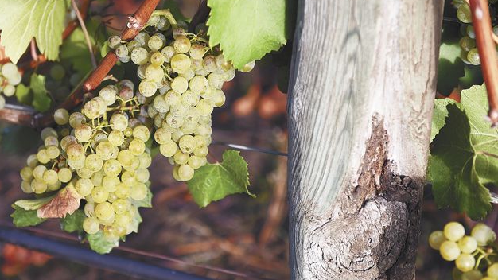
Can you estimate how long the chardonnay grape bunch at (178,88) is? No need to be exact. 143 mm
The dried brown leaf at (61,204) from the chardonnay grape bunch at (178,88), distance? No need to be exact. 165 mm
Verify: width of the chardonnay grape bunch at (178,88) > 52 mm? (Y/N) Y
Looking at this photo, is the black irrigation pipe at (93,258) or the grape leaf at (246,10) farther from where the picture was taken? the black irrigation pipe
